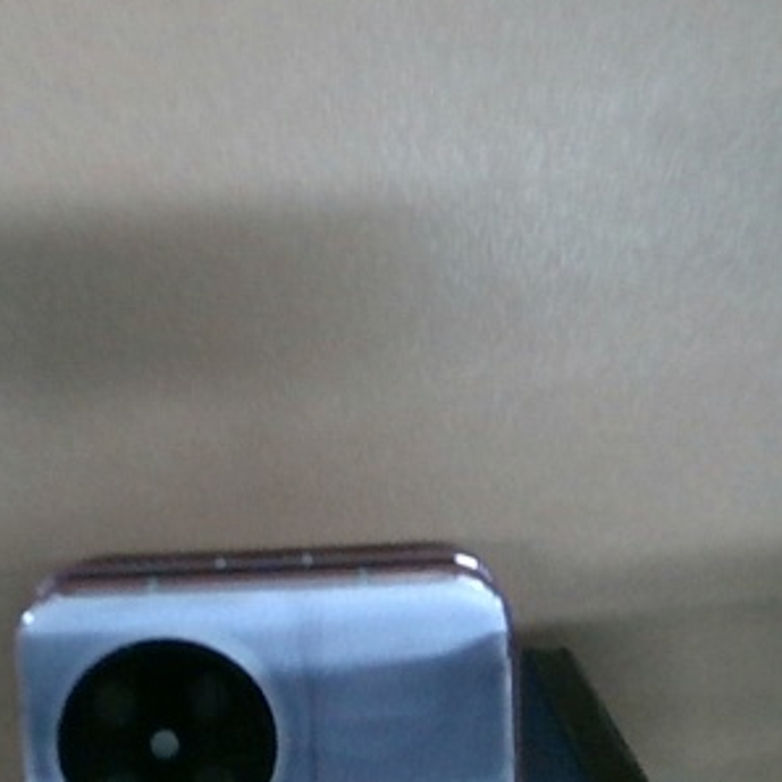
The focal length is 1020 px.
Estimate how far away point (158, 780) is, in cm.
15.0
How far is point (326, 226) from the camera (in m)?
0.160
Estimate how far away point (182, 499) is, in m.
0.162
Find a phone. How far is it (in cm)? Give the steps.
Position in the image: (266, 749)
Endpoints: (24, 745), (512, 734)
Size in pixels = √((512 − 24)² + (745 − 734)²) = 488 px
Actual size ≈ 7.3 cm
Depth = focal length × actual size ÷ size in pixels = 1020 × 7.3 ÷ 488 = 15.3 cm
